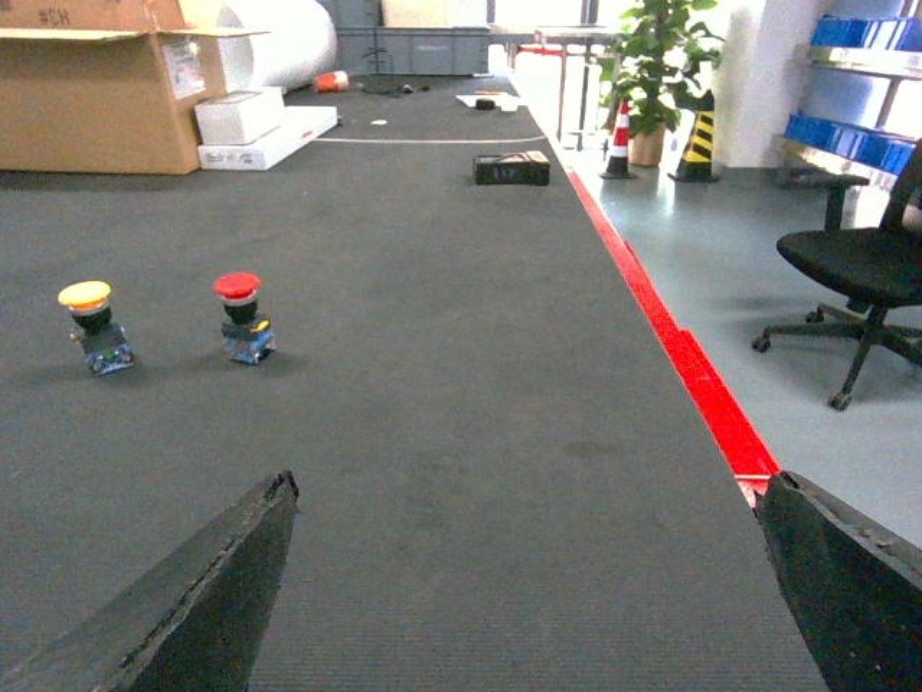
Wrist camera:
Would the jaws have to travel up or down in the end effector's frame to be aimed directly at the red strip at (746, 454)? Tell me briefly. Move down.
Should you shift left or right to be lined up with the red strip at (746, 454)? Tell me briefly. Right!
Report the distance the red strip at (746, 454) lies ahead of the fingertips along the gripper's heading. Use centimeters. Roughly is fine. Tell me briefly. Estimated 28 centimeters.
